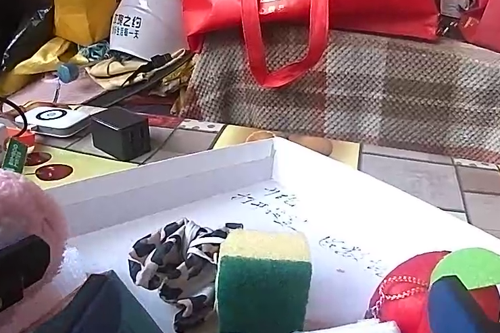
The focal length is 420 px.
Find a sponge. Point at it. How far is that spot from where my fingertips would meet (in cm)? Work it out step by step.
Where the fingertips would meet: at (277, 278), depth ≈ 12.9 cm
Sponge: at (263, 281), depth ≈ 18.1 cm
Forward = object depth - fingertip depth = 18.1 - 12.9 = 5.2 cm
Right of the fingertips ≈ -0.6 cm
Down from the fingertips ≈ 1.6 cm
Distance = √(forward² + right² + down²) = √(5.2² + (-0.6)² + 1.6²) = 5.5 cm
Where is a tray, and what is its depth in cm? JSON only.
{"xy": [171, 173], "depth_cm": 32.2}
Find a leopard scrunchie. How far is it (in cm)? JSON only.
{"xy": [178, 254], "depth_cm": 22.3}
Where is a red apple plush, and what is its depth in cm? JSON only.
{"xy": [415, 320], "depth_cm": 16.9}
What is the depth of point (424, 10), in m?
0.551
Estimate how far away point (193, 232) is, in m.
0.232
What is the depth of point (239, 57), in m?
0.617
